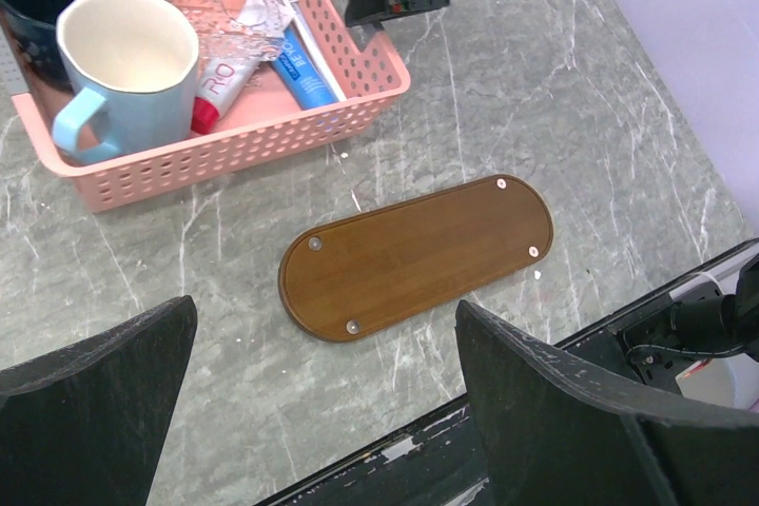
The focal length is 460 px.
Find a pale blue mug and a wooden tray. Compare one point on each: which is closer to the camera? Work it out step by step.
Pale blue mug: at (128, 41), depth ≈ 30.3 cm
Wooden tray: at (391, 260), depth ≈ 40.6 cm
Depths: 30.3 < 40.6
Closer to the camera: pale blue mug
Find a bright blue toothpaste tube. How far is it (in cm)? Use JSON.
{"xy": [292, 63], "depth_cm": 43.5}
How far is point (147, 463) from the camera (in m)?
0.114
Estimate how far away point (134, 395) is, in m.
0.106
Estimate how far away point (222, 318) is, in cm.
36.6
